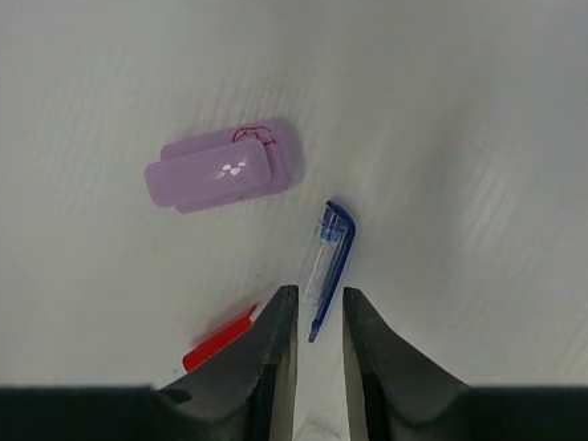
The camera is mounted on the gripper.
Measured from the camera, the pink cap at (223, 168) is 16.3 centimeters away.
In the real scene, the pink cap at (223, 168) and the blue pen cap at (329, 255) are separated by 4.6 centimeters, point to point.
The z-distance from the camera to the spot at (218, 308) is 19.1 centimeters.
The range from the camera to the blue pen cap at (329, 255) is 17.7 centimeters.
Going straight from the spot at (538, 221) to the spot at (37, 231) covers 17.8 centimeters.
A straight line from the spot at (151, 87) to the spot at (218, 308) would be 8.0 centimeters long.
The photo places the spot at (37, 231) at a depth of 19.9 centimeters.
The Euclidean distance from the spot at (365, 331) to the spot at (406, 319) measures 7.8 centimeters.
